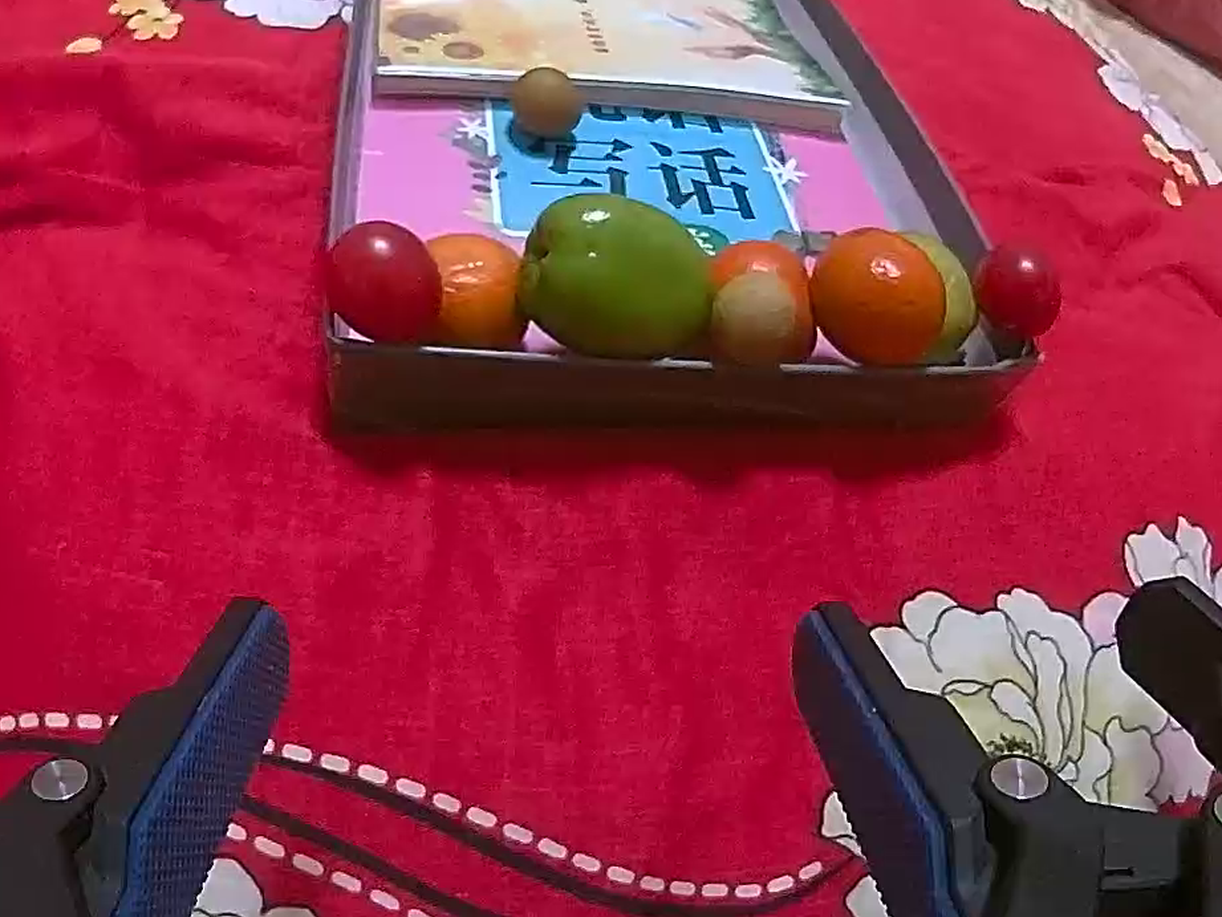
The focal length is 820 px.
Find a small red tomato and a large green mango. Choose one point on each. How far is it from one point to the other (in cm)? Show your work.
Small red tomato: pixel (1018, 291), depth ≈ 22.6 cm
Large green mango: pixel (616, 278), depth ≈ 19.3 cm
Gap across the image ≈ 13.1 cm
Depth gap = 22.6 - 19.3 = 3.3 cm
Total distance = sqrt(gap across the image^2 + depth gap^2) = sqrt(13.1^2 + 3.3^2) = 13.5 cm
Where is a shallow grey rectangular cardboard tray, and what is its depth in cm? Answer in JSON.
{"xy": [673, 397], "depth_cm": 22.3}
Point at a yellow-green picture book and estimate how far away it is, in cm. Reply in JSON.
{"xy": [607, 19], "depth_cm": 34.3}
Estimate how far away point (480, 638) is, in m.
0.194
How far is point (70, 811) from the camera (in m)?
0.066
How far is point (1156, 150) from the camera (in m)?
0.386
